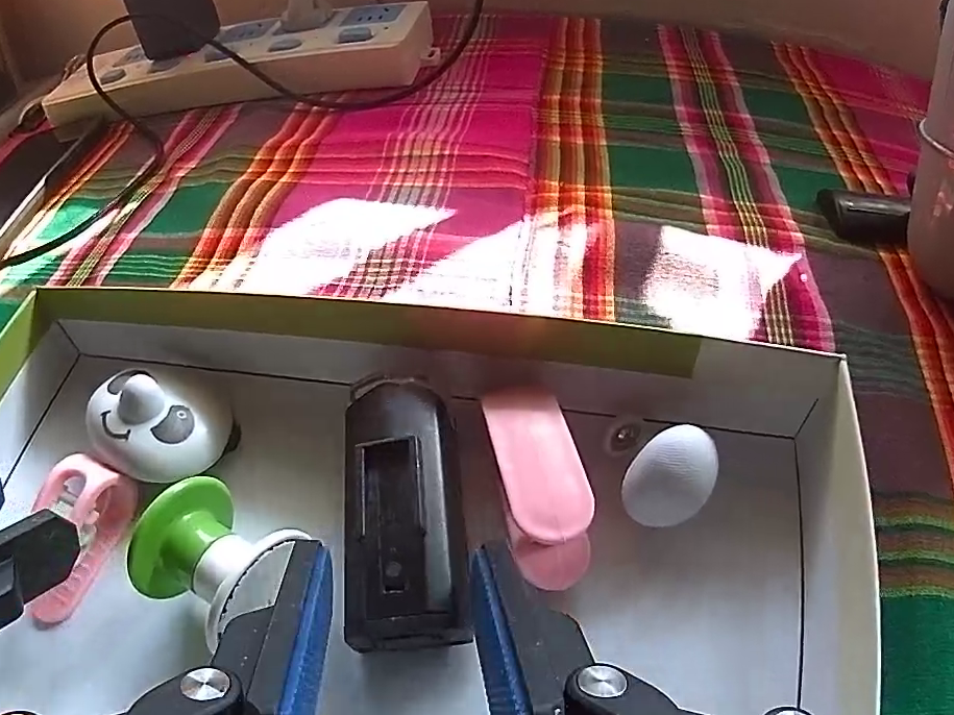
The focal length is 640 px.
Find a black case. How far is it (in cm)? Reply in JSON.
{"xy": [406, 525], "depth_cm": 13.5}
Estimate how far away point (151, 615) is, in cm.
15.2
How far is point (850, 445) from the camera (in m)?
0.11
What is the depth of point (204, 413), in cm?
17.1
